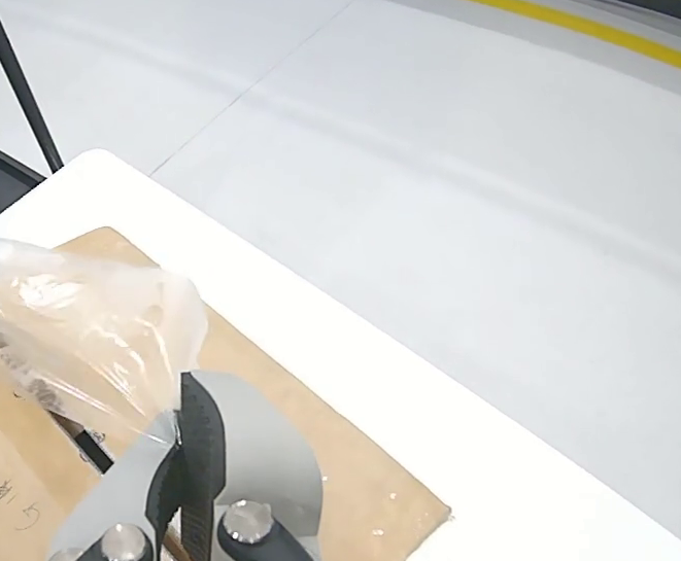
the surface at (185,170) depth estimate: 150 centimetres
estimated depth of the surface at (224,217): 139 centimetres
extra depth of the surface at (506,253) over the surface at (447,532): 99 centimetres
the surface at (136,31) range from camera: 194 centimetres
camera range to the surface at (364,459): 28 centimetres
